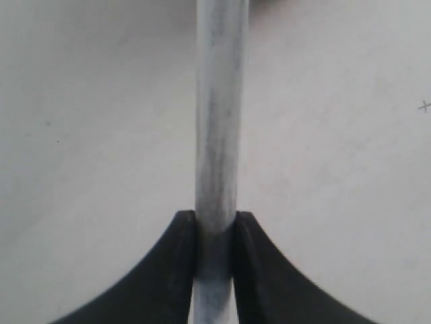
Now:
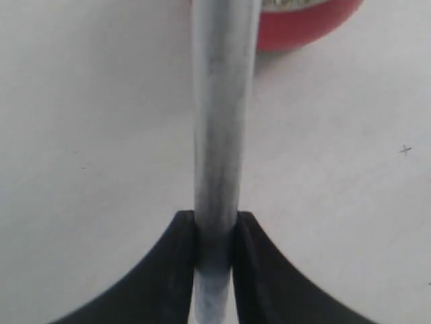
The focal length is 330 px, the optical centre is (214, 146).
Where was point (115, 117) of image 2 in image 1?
[88, 81]
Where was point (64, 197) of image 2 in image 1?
[37, 175]
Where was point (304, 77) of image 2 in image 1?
[307, 24]
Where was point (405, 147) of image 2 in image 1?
[424, 103]
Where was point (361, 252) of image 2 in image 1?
[374, 224]
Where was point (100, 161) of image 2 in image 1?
[74, 133]
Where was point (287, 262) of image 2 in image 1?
on the gripper
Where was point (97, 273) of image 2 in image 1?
[79, 257]
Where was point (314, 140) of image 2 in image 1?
[320, 98]
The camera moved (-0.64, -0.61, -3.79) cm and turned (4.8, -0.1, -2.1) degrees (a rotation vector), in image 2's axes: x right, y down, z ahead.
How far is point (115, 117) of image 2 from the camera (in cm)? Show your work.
Same point in image 1: (88, 81)
Lens distortion: small
Corrected for the turn = (88, 81) rotated by (-4.8, 0.1, 2.1) degrees = (92, 105)
Shift in x = 92 − 115 = -23 px
Pixels from centre = 92 − 214 = -122 px
Depth = (focal length × move right − pixels from centre × move ahead) ÷ shift = (330 × (-0.64) − (-122) × (-3.79)) ÷ (-23) = (-211.2 − 462.38) ÷ (-23) = -673.58 ÷ (-23) = 29.3 cm
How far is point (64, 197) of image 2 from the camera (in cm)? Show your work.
Same point in image 1: (37, 175)
Lens distortion: small
Corrected for the turn = (37, 175) rotated by (-4.8, 0.1, 2.1) degrees = (34, 196)
Shift in x = 34 − 64 = -30 px
Pixels from centre = 34 − 214 = -180 px
Depth = (focal length × move right − pixels from centre × move ahead) ÷ shift = (330 × (-0.64) − (-180) × (-3.79)) ÷ (-30) = (-211.2 − 682.2) ÷ (-30) = -893.4 ÷ (-30) = 29.8 cm
